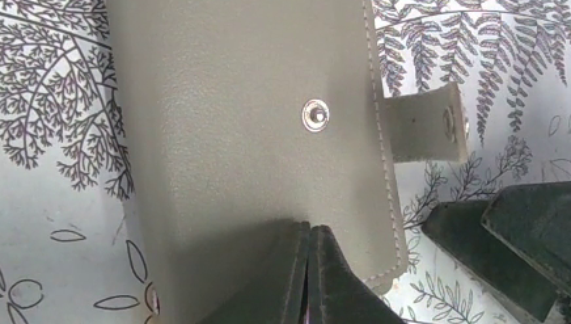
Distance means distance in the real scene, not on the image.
1. how far the spot at (195, 242) from the spot at (478, 72)
13.6 cm.
2. Can you tell me whether the spot at (444, 51) or the spot at (195, 242) is closer to the camera?
The spot at (195, 242).
3. Identify whichever of the spot at (312, 102) and the spot at (478, 72) lies farther from the camera.
The spot at (478, 72).
4. what depth is the spot at (242, 202) at
14.0 cm.
5. Let me know the depth of the spot at (287, 109).
14.7 cm.
